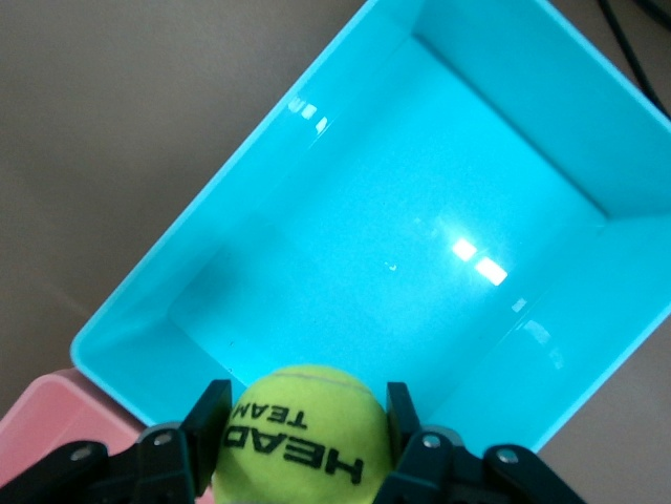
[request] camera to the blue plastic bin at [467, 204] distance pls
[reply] 0.325 m
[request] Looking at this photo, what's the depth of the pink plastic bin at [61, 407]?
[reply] 0.243 m
